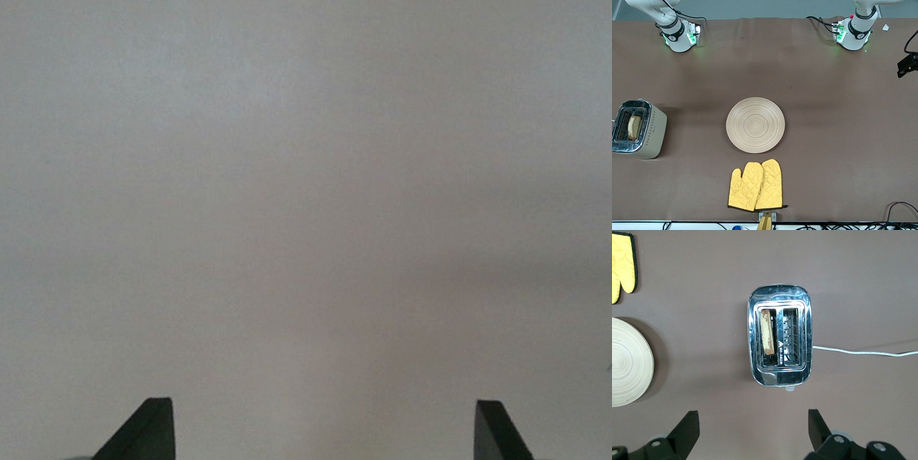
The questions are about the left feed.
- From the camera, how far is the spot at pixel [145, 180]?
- approximately 64.2 centimetres
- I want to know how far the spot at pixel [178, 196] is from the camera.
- approximately 64.1 centimetres
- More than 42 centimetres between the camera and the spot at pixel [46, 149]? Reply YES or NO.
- YES
